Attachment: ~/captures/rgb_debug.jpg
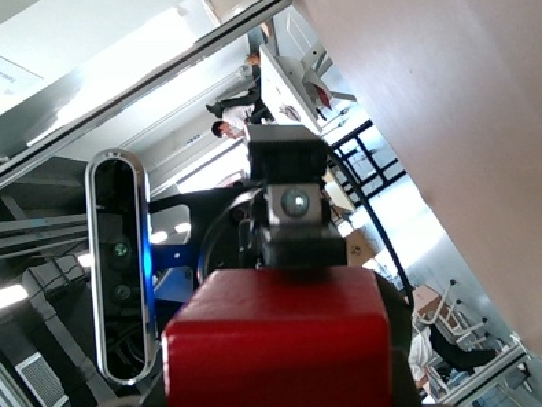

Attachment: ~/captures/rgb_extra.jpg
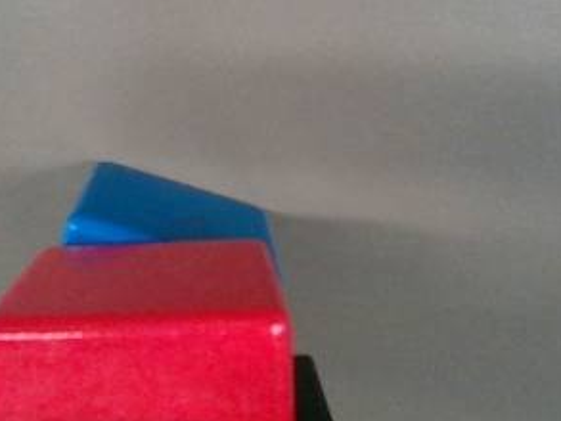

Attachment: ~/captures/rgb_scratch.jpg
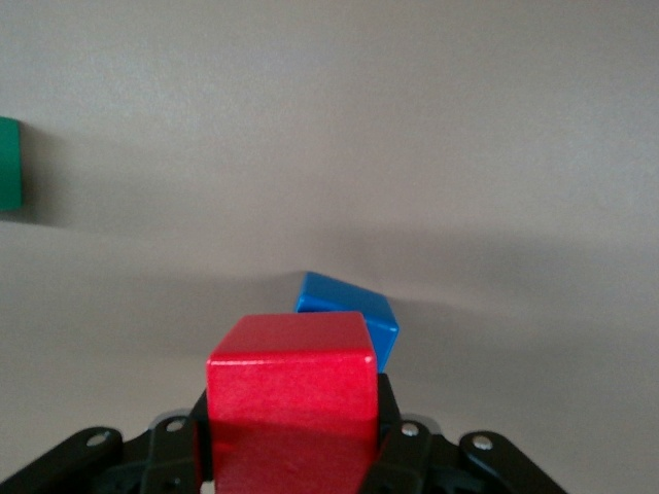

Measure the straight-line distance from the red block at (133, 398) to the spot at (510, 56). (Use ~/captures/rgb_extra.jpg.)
0.137 meters.
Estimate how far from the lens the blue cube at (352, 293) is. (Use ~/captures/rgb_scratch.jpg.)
0.215 meters.
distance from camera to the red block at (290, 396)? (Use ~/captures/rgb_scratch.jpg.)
0.123 meters.
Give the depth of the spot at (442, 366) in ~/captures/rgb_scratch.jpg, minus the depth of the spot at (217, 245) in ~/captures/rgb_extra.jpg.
0.076 meters.
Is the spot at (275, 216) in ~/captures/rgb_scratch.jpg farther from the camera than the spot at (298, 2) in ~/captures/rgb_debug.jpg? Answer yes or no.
No.
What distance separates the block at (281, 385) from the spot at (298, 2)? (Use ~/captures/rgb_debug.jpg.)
1.293 meters.
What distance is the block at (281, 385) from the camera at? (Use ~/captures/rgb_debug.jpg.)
0.121 meters.
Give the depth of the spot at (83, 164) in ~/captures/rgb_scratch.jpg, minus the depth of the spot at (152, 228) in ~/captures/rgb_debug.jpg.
-0.130 meters.
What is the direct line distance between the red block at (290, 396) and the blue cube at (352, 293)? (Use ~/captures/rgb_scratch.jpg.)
0.098 meters.
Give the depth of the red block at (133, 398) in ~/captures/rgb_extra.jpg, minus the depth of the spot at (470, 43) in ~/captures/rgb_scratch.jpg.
-0.084 meters.
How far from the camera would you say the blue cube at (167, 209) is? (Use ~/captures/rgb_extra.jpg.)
0.185 meters.
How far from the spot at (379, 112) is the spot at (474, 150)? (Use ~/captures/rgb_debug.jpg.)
0.412 meters.
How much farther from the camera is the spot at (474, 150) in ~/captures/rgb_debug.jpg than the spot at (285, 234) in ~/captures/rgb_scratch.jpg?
0.638 meters.
